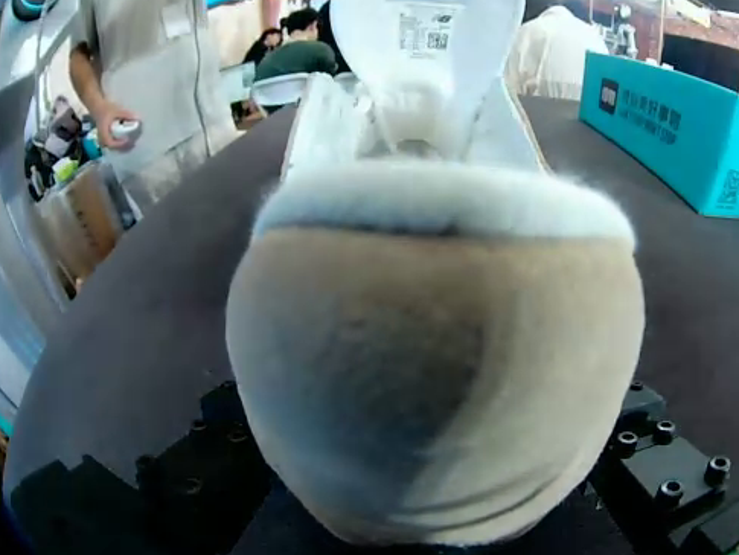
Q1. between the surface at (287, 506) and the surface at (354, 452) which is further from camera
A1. Looks like the surface at (287, 506).

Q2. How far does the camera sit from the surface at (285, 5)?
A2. Approximately 297.3 centimetres.

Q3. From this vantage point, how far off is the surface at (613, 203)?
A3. Roughly 22.6 centimetres.

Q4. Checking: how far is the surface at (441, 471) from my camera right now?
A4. About 4.4 centimetres.

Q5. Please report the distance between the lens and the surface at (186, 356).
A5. Around 16.7 centimetres.

